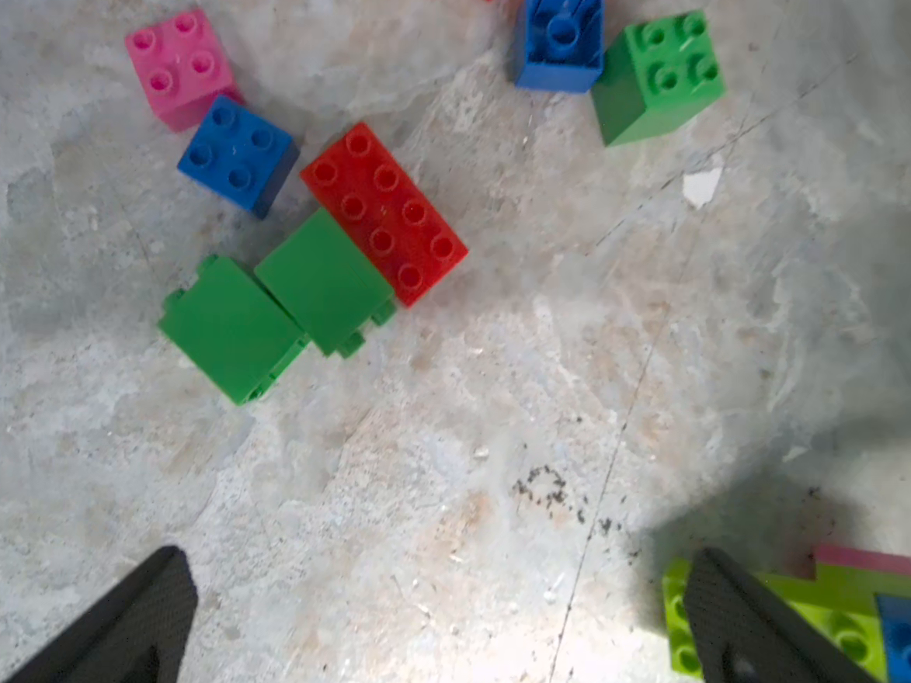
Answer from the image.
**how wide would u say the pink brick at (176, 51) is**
3.2 cm

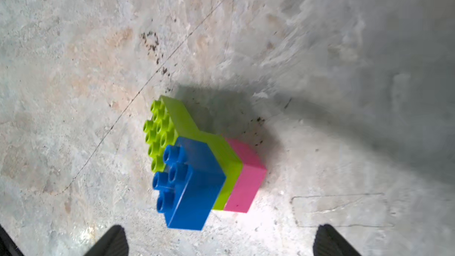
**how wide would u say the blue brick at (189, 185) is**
3.5 cm

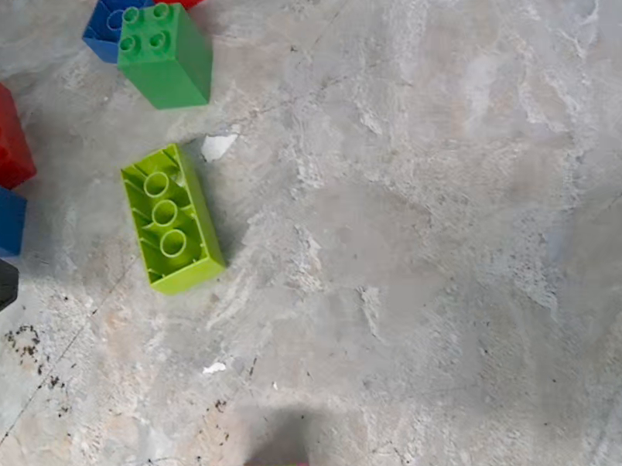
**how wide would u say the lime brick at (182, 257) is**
3.7 cm

